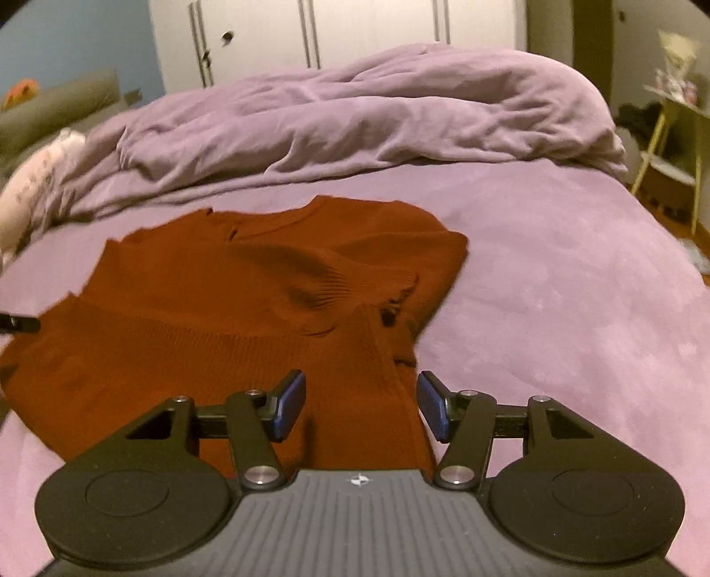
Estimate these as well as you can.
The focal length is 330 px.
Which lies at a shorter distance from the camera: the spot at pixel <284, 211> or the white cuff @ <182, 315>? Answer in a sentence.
No white cuff in view, so I can't say.
Where in the image do you see the white wardrobe, and how far from the camera (in m)?
<332, 30>, 1.548 metres
Can you measure the spot at pixel <222, 141> to the spot at pixel <476, 416>? Tell me briefly.
Best guess: 0.597 metres.
Which is the more faraway one, the spot at pixel <147, 249> or the spot at pixel <567, 277>? Answer in a sentence.
The spot at pixel <147, 249> is the farther one.
